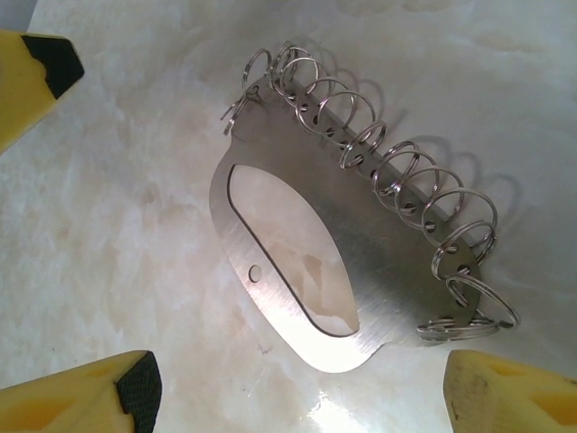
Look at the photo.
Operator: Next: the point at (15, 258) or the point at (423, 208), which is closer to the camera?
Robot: point at (423, 208)
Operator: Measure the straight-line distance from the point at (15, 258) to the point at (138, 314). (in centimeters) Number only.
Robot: 21.0
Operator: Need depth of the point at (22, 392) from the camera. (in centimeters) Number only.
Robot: 7.2
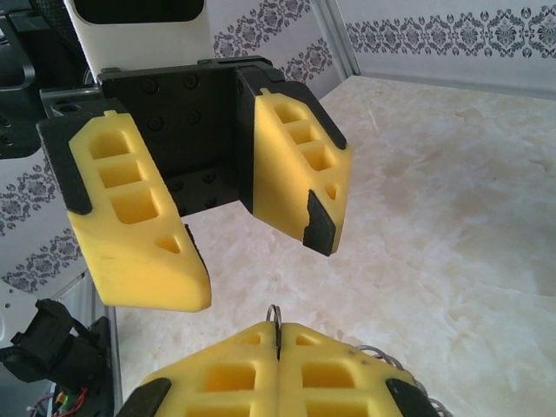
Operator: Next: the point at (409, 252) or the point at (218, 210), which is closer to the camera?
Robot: point at (409, 252)
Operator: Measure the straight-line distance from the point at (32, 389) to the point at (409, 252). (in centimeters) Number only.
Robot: 64.0
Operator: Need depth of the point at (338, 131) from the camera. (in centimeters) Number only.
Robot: 13.1
